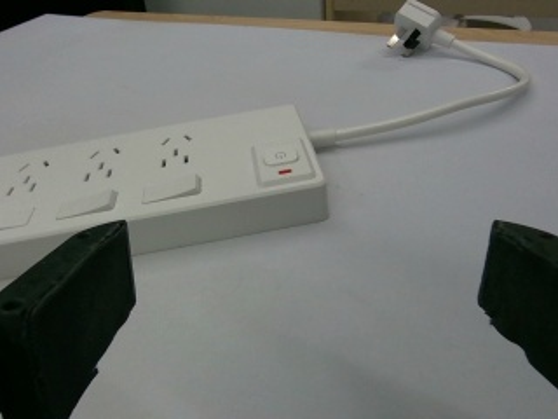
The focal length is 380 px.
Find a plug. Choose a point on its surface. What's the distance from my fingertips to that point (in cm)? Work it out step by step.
Where the fingertips would meet: pixel (301, 238), depth: about 11.2 cm
Plug: pixel (417, 18), depth: about 31.2 cm
Ahead = object depth - fingertip depth = 31.2 - 11.2 = 20.0 cm
Right of the fingertips: about 11.3 cm
Down from the fingertips: about -16.8 cm
Total distance = sqrt(ahead^2 + right^2 + down^2) = sqrt(20.0^2 + 11.3^2 + (-16.8)^2) = 28.5 cm
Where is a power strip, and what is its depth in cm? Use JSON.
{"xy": [211, 178], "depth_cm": 19.5}
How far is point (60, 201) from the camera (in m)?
0.197
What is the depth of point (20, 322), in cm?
5.9
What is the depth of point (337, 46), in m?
0.370
